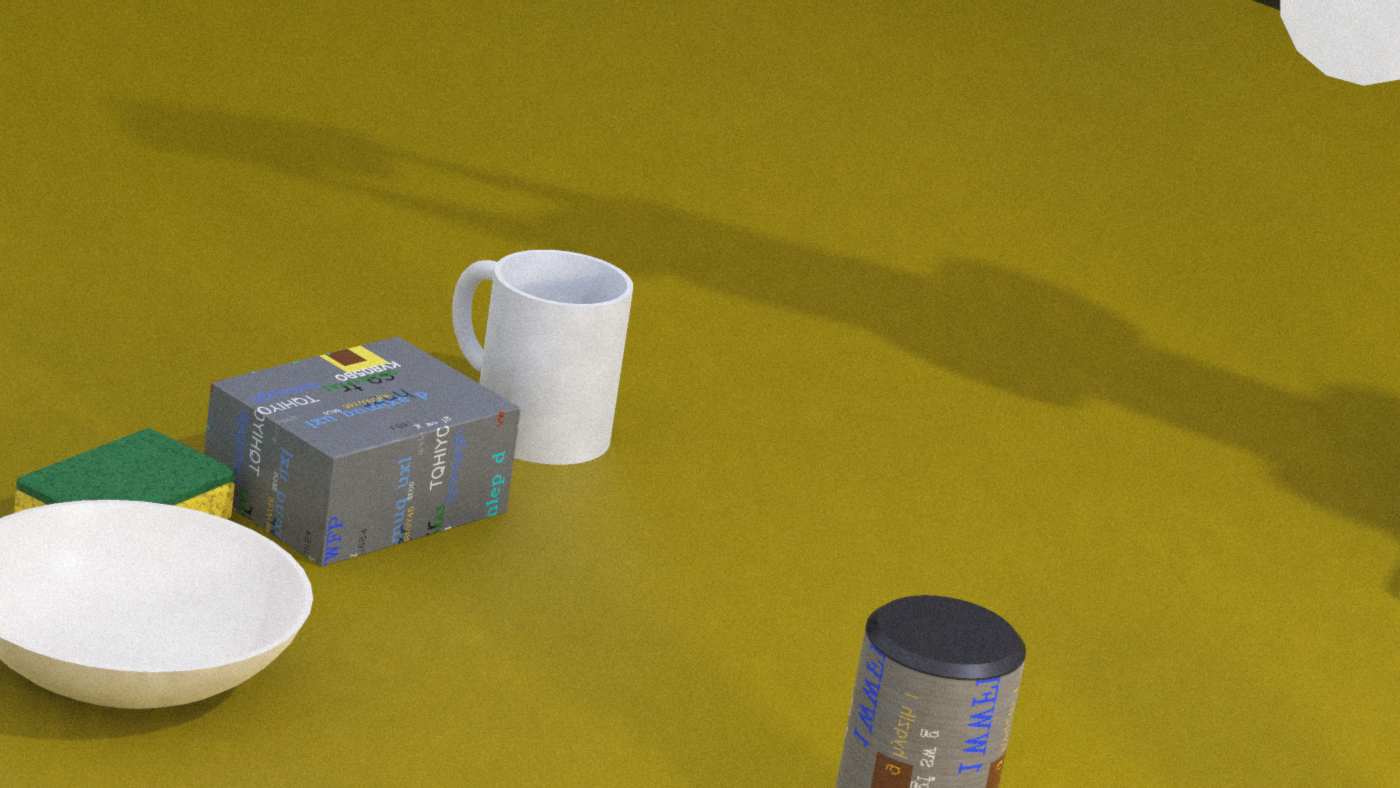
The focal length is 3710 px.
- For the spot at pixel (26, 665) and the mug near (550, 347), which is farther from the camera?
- The mug near (550, 347).
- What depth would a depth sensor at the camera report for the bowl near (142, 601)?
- Around 1.67 m.
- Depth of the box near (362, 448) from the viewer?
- Around 1.73 m.
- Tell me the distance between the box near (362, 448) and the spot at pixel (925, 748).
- Around 0.36 m.
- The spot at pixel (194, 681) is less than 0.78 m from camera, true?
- No.
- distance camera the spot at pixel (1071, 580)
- Around 1.84 m.
